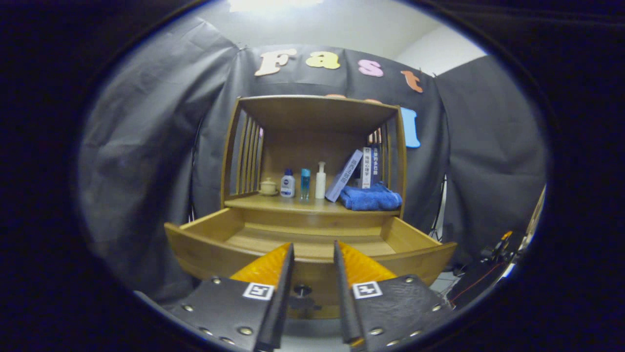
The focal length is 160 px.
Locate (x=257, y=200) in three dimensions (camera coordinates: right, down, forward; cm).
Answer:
(-21.1, 7.2, 54.4)

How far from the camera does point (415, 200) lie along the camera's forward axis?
857mm

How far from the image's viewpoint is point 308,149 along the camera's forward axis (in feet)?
2.60

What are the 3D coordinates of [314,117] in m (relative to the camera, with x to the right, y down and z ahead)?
(-0.007, -0.299, 0.594)

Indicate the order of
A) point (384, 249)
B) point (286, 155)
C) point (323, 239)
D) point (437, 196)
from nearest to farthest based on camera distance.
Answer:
point (384, 249), point (323, 239), point (286, 155), point (437, 196)

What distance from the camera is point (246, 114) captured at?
0.52 metres

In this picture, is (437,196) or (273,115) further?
(437,196)

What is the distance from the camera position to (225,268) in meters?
0.17

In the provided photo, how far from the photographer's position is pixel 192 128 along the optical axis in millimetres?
609

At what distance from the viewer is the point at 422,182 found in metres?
0.85

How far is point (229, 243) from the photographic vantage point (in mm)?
376

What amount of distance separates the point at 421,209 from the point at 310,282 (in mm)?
1002

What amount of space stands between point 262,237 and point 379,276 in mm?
455

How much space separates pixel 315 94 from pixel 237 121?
57.9cm

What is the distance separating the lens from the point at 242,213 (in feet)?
1.69

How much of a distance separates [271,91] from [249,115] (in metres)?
0.42

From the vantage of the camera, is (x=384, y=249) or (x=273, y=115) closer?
(x=384, y=249)

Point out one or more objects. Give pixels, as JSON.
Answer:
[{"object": "countertop", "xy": [273, 203]}]
